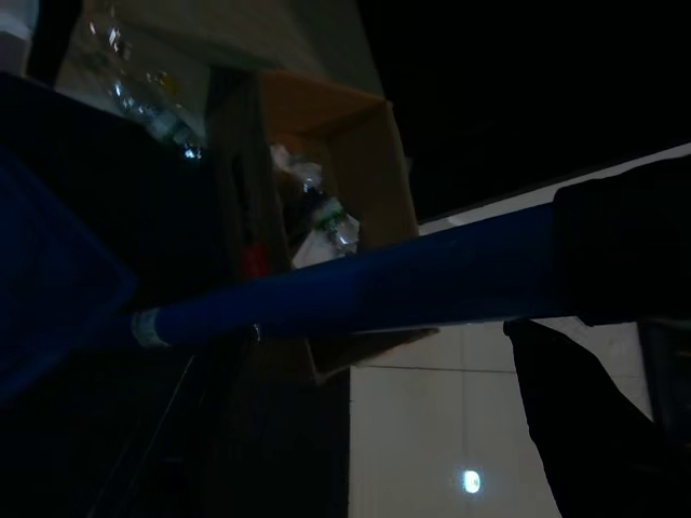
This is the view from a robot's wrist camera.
The camera sees the surface at column 124, row 71 at a depth of 22.0 in.
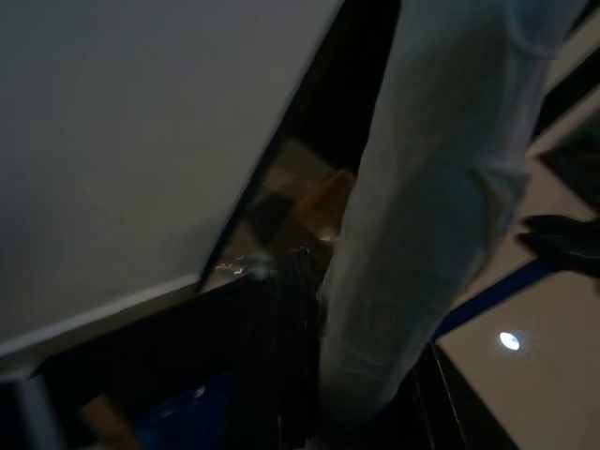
The camera sees the surface at column 284, row 113 at a depth of 20.7 in.
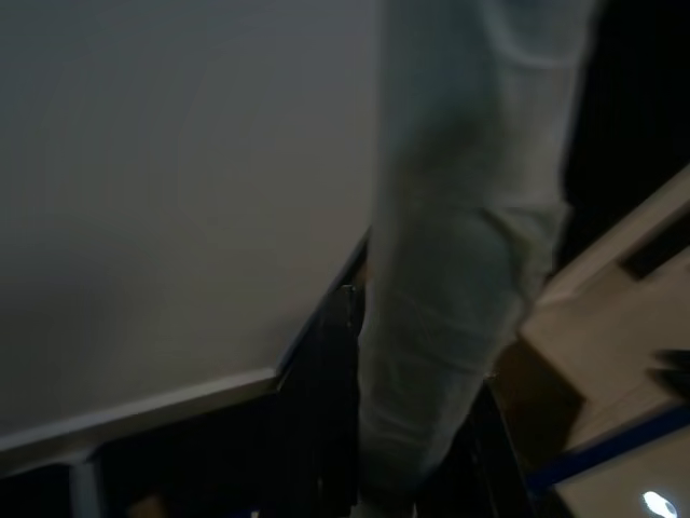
The camera sees the surface at column 656, row 190 at a depth of 35.5 in.
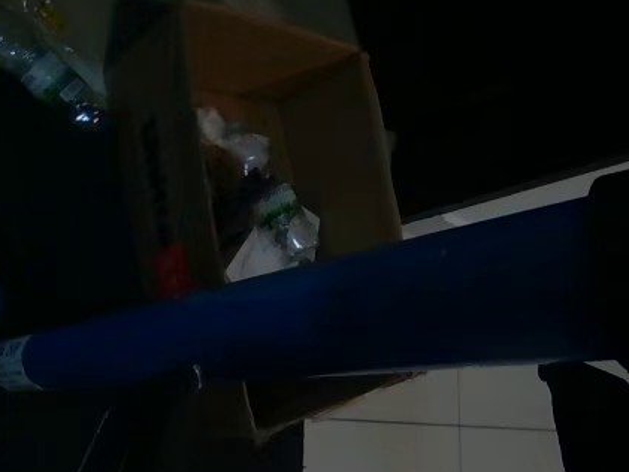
The camera sees the surface at column 277, row 190 at a depth of 26.0 in.
